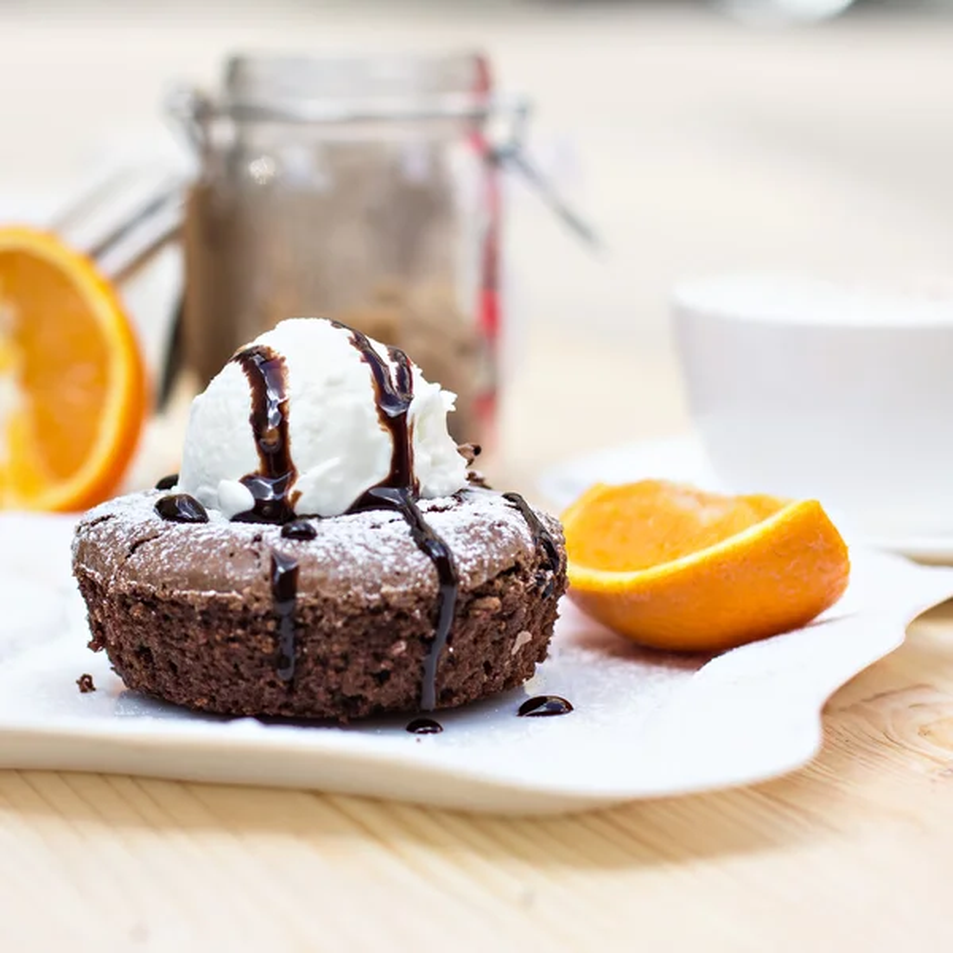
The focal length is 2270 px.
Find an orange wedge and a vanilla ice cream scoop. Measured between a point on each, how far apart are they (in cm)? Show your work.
Orange wedge: at (702, 564), depth ≈ 45.4 cm
Vanilla ice cream scoop: at (315, 426), depth ≈ 43.4 cm
Difference in the image plane ≈ 8.1 cm
Depth difference = 45.4 - 43.4 = 2.0 cm
Distance = √(difference in the image plane² + depth difference²) = √(8.1² + 2.0²) = 8.3 cm
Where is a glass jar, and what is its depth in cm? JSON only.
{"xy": [351, 212], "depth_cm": 62.3}
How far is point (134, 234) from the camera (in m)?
0.674
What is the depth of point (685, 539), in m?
0.473
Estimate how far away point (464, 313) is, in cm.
63.7
